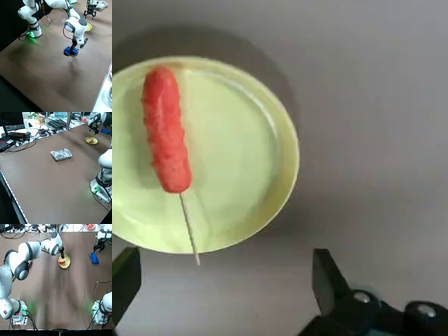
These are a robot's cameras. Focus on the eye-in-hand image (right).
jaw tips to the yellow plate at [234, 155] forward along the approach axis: 4.3 inches
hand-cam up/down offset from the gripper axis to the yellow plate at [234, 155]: 1.6 inches up
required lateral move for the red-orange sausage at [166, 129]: Left
